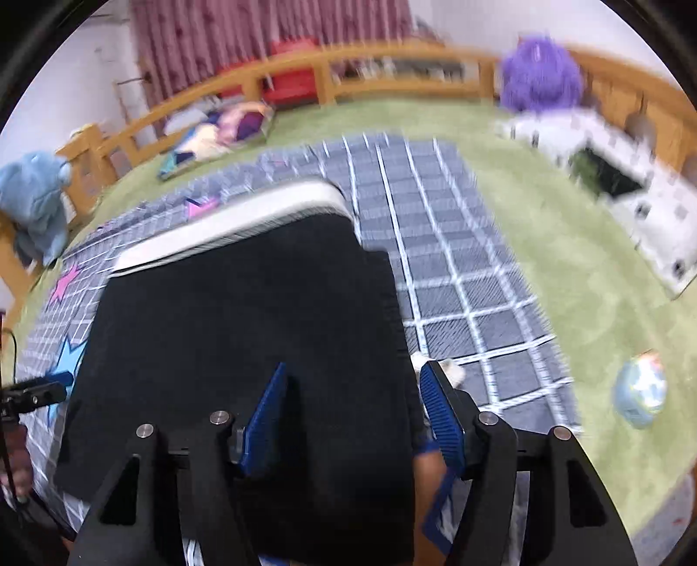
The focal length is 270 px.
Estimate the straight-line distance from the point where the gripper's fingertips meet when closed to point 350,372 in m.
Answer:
0.009

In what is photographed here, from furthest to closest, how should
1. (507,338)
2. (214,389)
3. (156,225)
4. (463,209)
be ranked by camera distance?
(156,225)
(463,209)
(507,338)
(214,389)

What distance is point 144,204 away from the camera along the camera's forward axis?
50.3 centimetres

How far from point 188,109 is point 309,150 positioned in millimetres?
1845

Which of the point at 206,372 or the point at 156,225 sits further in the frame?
the point at 156,225

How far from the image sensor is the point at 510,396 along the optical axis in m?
0.156

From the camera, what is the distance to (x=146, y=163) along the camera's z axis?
2.711 feet

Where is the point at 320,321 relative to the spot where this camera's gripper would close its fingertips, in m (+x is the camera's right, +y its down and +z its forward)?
(-0.020, -0.022, 0.024)

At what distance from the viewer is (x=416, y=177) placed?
13.05 inches

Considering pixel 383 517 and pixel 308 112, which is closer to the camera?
pixel 383 517

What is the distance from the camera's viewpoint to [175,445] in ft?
0.199

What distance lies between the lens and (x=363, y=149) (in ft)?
1.532

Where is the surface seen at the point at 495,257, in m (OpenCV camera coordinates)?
(0.140, -0.039, 0.238)

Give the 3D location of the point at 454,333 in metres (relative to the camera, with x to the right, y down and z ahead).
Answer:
(0.078, 0.029, 0.199)

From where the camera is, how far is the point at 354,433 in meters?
0.119

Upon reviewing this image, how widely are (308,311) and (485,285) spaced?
0.160 metres

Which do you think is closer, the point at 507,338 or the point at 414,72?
the point at 507,338

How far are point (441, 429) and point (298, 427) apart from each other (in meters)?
0.071

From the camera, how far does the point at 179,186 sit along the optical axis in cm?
55.1

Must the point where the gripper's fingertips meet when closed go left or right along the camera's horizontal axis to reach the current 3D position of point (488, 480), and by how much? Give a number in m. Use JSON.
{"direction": "right", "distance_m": 0.032}

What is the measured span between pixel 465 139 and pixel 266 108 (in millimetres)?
649

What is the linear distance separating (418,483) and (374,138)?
1.929 feet

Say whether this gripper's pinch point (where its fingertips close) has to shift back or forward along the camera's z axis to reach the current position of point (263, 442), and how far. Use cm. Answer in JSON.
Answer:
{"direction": "back", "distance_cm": 5.3}

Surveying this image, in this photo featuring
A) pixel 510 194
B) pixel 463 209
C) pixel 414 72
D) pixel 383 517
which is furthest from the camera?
pixel 414 72

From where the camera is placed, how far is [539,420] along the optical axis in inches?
5.37

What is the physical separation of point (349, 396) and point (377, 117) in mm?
804

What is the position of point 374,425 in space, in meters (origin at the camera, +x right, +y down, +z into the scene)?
(0.010, 0.063, 0.121)
